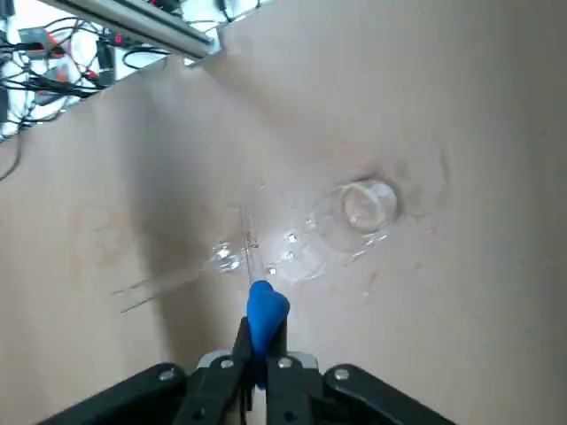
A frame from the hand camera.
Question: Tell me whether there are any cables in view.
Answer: Yes, at the top left.

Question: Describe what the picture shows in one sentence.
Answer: A black gripper with a blue tip is over a plain beige surface with clear, transparent items on it, and there are tangled dark cables and a metal bar at the top left.

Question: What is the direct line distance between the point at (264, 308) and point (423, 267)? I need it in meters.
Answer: 0.421 metres

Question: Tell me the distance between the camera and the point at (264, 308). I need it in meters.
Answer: 0.140 metres

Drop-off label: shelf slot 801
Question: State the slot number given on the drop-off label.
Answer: 801

